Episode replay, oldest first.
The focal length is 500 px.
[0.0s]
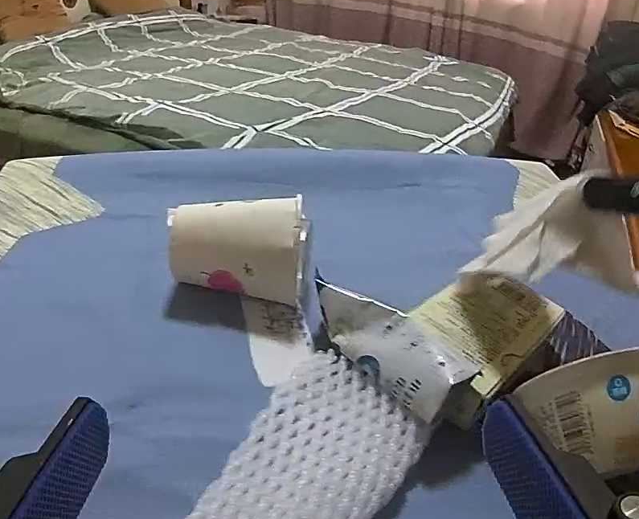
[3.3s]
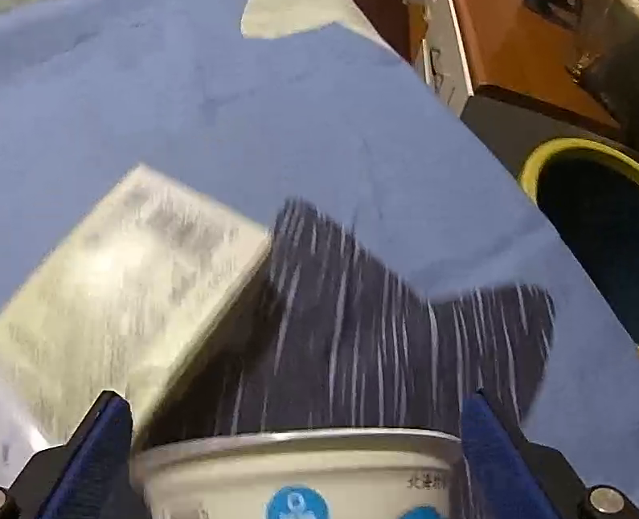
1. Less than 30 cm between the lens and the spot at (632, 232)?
no
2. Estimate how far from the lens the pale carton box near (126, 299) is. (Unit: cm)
about 17.0 cm
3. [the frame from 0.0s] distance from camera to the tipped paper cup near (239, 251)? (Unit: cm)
about 30.8 cm
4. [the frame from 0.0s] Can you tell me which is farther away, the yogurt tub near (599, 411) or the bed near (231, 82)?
the bed
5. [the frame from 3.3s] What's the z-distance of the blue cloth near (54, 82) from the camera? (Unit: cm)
about 26.8 cm
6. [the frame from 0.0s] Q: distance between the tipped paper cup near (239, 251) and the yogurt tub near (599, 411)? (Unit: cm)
about 22.6 cm
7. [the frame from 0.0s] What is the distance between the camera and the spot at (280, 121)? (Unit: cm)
about 118.5 cm
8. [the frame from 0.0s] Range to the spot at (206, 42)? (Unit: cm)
about 211.5 cm
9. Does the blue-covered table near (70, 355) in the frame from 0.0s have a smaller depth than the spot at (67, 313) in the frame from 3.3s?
no
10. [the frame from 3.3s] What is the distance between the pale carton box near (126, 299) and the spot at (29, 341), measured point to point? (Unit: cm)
about 4.0 cm
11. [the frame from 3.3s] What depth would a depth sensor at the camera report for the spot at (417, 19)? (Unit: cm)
about 138.4 cm
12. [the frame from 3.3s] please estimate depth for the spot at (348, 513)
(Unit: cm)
about 9.7 cm
